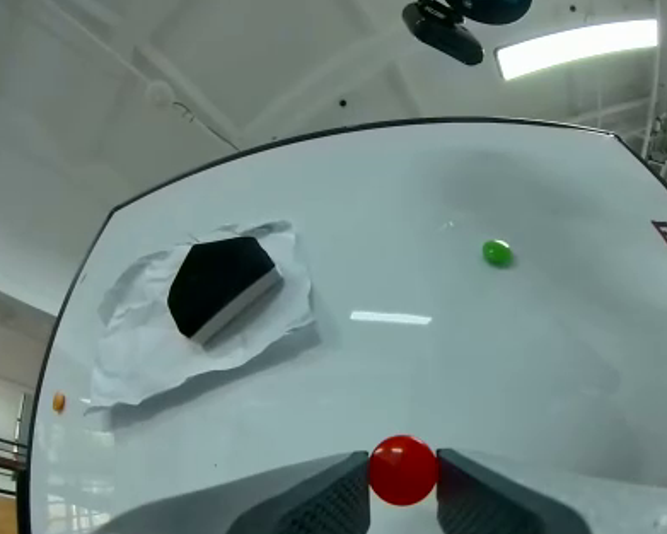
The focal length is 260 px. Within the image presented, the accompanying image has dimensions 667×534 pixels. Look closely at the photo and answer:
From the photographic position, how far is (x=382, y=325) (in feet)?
0.705

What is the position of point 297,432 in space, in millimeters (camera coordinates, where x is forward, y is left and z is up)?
(177, 33, -126)

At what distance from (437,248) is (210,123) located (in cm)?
277.6

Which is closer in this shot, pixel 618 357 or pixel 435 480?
pixel 435 480

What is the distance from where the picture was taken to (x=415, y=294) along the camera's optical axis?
226mm

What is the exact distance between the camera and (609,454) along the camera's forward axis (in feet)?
0.296

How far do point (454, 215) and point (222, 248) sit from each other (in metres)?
0.251

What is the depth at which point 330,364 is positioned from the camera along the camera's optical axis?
0.673 feet

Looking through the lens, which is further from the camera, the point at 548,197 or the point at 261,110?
the point at 261,110

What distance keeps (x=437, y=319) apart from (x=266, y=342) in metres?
0.150

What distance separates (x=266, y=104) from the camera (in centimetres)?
221.1

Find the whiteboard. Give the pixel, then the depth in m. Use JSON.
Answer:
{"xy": [405, 372], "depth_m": 0.184}

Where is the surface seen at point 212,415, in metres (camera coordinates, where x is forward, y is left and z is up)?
(0.203, 0.114, -0.126)

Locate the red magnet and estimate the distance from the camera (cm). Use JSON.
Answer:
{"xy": [405, 471], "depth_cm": 8.9}

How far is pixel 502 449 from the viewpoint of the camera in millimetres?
127

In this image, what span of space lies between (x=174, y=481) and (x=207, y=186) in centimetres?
44.0

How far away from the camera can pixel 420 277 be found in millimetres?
235

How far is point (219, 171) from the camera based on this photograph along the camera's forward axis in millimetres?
487

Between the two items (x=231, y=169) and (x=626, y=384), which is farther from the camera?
(x=231, y=169)
